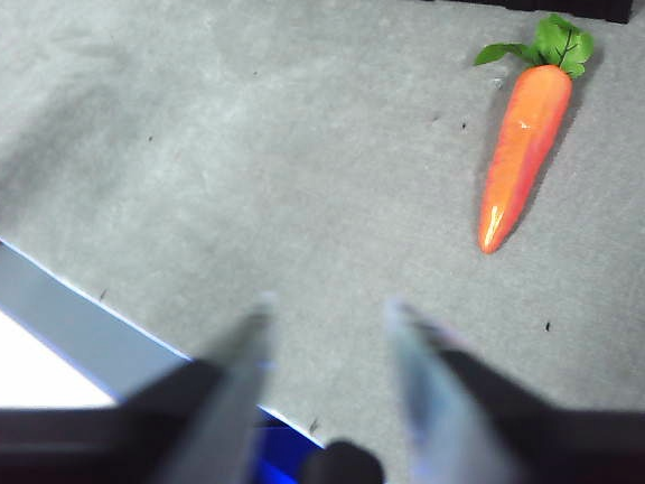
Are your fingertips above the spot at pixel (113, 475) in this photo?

yes

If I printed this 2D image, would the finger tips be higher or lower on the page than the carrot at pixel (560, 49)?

lower

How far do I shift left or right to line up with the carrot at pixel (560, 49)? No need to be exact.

17cm to the right

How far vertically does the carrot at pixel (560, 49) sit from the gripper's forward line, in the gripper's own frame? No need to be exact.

5cm up

